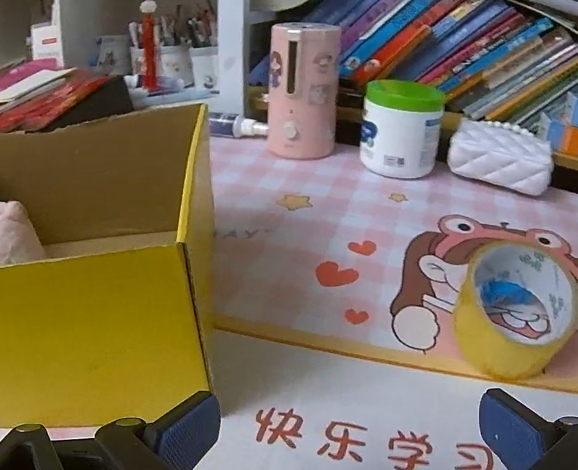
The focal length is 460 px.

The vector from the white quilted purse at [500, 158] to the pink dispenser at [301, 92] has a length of 24 cm.
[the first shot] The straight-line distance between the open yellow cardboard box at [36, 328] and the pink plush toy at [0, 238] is 9 cm.
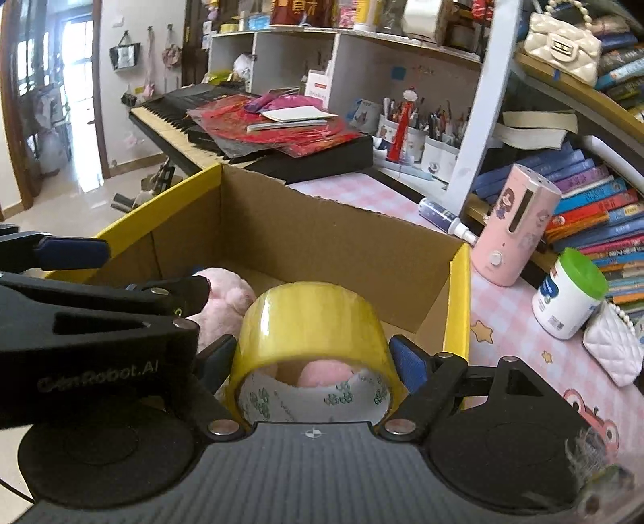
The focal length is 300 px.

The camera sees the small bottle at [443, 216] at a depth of 45 cm.
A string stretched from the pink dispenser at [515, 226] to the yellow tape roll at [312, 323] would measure 35 cm.
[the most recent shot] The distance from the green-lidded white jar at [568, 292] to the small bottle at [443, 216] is 24 cm.
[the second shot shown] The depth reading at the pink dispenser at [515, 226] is 32 cm.
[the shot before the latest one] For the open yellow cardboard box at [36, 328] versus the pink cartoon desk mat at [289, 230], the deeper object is the pink cartoon desk mat.
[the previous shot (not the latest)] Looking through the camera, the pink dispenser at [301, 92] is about 51 cm away.
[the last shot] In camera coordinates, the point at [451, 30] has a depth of 39 cm.
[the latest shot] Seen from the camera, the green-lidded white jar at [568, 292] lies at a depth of 28 cm.
